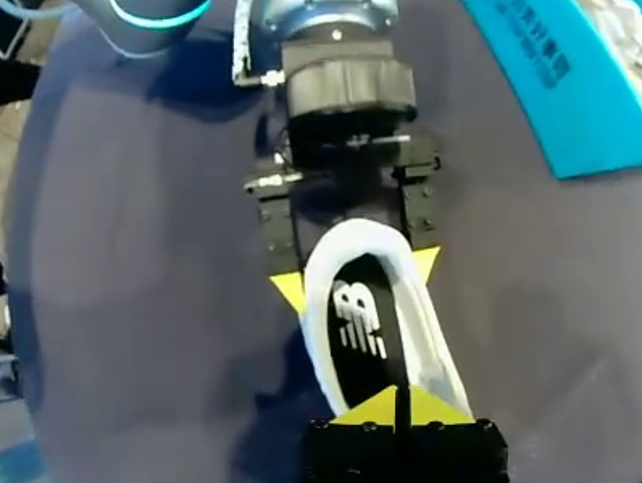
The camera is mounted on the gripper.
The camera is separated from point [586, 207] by 11.0 inches.
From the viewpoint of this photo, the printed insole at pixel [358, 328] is 8.9 inches away.
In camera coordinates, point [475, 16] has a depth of 13.2 inches.
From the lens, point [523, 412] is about 9.3 inches away.
